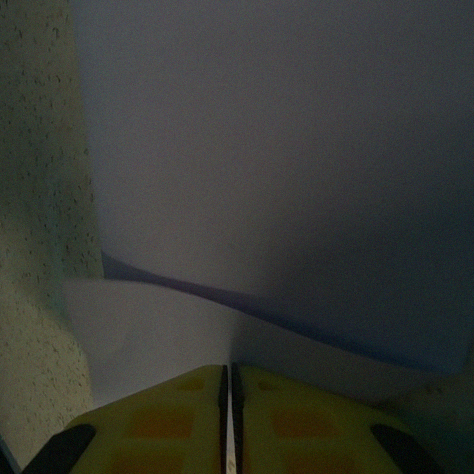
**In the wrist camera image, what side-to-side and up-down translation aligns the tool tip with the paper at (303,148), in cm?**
1.4 cm to the right / 5.5 cm up.

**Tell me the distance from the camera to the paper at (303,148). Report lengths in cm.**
Approximately 7.5 cm.

